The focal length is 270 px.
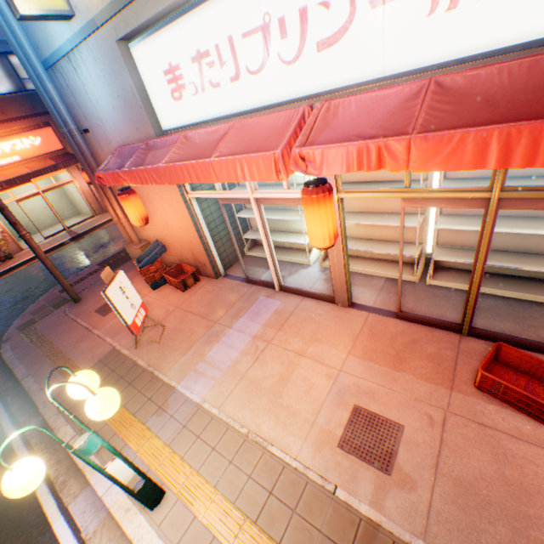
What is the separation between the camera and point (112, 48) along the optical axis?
16.5 feet

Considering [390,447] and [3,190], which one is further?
[3,190]

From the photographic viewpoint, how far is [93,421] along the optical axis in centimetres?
484

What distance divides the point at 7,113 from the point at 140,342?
1534 centimetres

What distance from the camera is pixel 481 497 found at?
9.57ft

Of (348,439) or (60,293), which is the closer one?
(348,439)

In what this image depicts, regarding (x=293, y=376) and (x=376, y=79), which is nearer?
(x=376, y=79)

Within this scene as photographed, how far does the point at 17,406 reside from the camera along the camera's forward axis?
5.82 metres

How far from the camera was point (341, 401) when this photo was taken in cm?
411

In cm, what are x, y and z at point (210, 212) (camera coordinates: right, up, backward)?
(-164, 157, -725)

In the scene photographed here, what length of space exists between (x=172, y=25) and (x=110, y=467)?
246 inches

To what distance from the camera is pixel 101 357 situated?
6.20 metres

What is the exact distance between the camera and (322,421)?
3943 mm

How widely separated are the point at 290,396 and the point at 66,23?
8159 millimetres

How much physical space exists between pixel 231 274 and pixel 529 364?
6.33m

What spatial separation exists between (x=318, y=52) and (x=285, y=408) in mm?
4997

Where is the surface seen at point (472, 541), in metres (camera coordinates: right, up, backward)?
(1.98, -2.66, -2.69)

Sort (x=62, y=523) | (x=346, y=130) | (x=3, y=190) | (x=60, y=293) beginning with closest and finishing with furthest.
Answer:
(x=346, y=130) → (x=62, y=523) → (x=60, y=293) → (x=3, y=190)

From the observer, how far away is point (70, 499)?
13.3 feet

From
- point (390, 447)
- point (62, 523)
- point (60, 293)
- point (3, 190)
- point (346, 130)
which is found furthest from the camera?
point (3, 190)

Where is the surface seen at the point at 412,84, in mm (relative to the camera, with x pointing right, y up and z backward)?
(1448, 1929, -2799)

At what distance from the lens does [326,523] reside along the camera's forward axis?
304 centimetres

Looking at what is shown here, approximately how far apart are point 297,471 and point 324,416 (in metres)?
0.79
